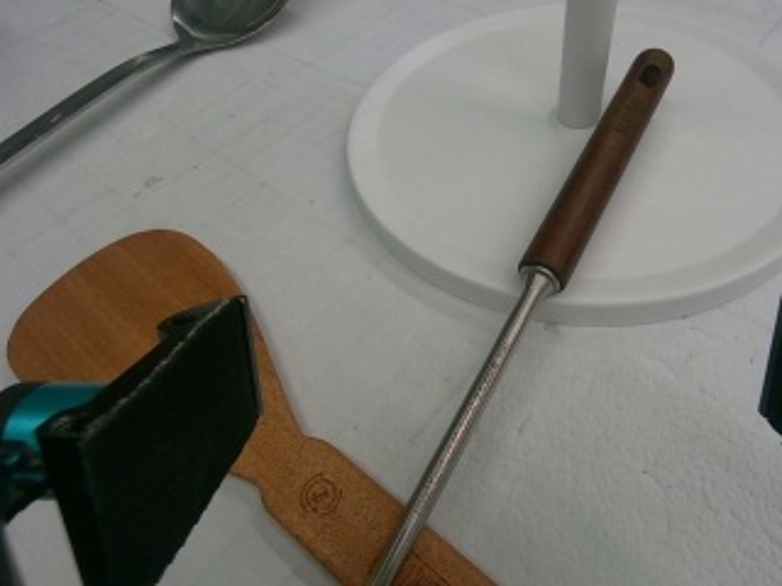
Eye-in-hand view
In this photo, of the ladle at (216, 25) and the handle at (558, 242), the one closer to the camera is the handle.
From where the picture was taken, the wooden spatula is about 19 centimetres away.
